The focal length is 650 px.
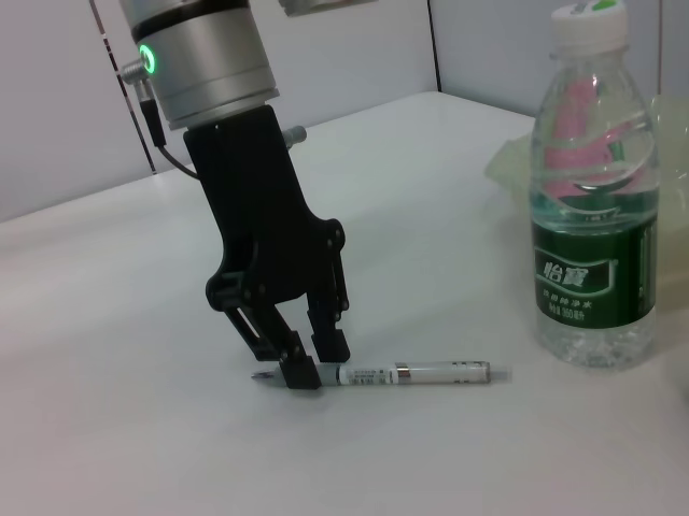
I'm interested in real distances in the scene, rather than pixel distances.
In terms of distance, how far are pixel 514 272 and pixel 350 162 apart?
0.309 meters

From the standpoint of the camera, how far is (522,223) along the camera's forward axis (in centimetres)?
51.4

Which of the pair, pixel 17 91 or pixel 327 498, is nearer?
pixel 327 498

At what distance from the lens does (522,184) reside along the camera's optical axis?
45.5 cm

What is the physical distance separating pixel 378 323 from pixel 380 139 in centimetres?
38.6

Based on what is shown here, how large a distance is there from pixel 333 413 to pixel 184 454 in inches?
3.22

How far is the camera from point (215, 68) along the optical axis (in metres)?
0.287

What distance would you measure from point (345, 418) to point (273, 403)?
0.047 metres

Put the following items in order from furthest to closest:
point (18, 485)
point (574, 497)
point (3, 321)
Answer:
point (3, 321) → point (18, 485) → point (574, 497)

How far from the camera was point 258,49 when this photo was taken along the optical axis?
0.302 m

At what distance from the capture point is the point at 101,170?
0.787m

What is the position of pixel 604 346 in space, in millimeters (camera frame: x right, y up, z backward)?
(130, -45, -339)

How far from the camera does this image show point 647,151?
29.4 cm

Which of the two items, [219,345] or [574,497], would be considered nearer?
[574,497]

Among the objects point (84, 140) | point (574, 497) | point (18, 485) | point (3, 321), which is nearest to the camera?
point (574, 497)

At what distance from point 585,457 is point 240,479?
165 mm

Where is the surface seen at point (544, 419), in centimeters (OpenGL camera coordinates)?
(9.5, -7.9, -32.4)

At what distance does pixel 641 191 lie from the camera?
29.8 centimetres

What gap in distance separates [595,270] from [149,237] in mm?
447

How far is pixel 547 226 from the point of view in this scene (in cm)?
32.0

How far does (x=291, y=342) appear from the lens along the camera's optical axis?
34.3 cm

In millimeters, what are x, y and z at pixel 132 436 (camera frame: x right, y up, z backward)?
(-124, -101, -372)

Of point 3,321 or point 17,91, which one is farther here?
point 17,91
